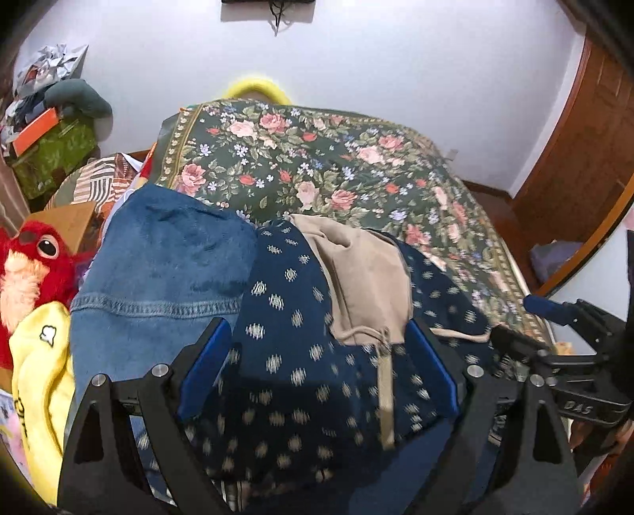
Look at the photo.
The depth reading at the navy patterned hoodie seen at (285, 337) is 15.6 cm.
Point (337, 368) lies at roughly 17.4 cm from the camera.
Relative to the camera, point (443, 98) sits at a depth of 103.7 cm.
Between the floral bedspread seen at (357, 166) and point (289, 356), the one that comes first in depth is point (289, 356).
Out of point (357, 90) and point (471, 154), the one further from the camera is point (471, 154).
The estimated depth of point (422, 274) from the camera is 25.9 cm.
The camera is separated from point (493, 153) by 133.8 cm.
